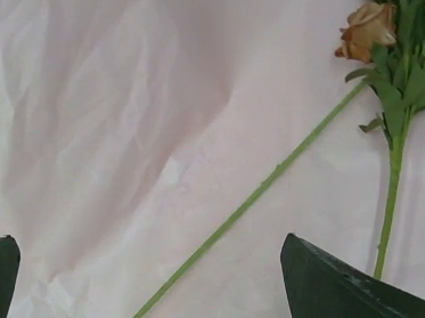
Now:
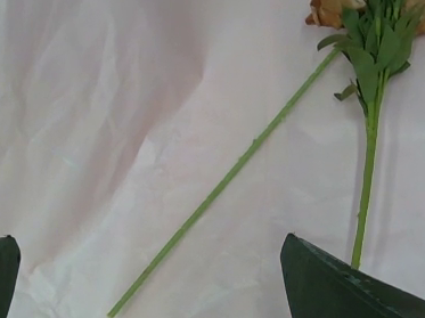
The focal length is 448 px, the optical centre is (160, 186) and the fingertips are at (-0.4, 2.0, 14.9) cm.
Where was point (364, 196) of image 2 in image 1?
[385, 229]
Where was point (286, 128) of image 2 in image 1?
[310, 156]
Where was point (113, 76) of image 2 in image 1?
[143, 95]
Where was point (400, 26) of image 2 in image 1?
out of view
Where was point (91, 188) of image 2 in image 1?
[114, 202]
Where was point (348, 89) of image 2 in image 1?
[373, 122]
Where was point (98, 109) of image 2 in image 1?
[127, 126]
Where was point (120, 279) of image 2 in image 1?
[137, 294]
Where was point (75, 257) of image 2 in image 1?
[95, 268]
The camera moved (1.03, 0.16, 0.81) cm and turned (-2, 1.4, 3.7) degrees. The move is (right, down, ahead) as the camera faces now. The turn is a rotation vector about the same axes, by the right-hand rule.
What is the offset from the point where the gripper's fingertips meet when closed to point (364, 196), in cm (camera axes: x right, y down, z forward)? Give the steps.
Same point in image 1: (385, 229)
Lens distortion: small
With the camera's turn undone = (385, 229) rotated by (2, -1.4, -3.7) degrees = (373, 199)
Parallax in x = 373 - 364 = 9 px, too small to triangulate
Estimated depth ≈ 30.9 cm
Right of the camera = (x - centre x) × depth / focal length = (364 - 160) × 30.9 / 448 = 14.1 cm
Down from the camera = (y - centre y) × depth / focal length = (196 - 186) × 30.9 / 448 = 0.7 cm
Offset = (right, down, depth) - fingertips = (14.1, 0.7, 30.9) - (-0.4, 2.0, 14.9) = (14.5, -1.3, 16.0) cm
If I closed now, would that point be between the fingertips? no
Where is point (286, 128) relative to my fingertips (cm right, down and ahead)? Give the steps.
Same point in image 1: (310, 156)
Lens distortion: small
With the camera's turn undone = (310, 156) rotated by (2, -1.4, -3.7) degrees = (296, 131)
Parallax in x = 296 - 286 = 10 px
Pixels from centre = 296 - 160 = 136 px
Depth = (focal length × move right - pixels from centre × move ahead) / parallax = (448 × 1.03 - 136 × 0.81) / 10 = (461.44 - 110.16) / 10 = 351.28 / 10 = 35.1 cm
Right of the camera = (x - centre x) × depth / focal length = (286 - 160) × 35.1 / 448 = 9.9 cm
Down from the camera = (y - centre y) × depth / focal length = (128 - 186) × 35.1 / 448 = -4.5 cm
Offset = (right, down, depth) - fingertips = (9.9, -4.5, 35.1) - (-0.4, 2.0, 14.9) = (10.3, -6.5, 20.2) cm
If I closed now, would that point be between the fingertips? no
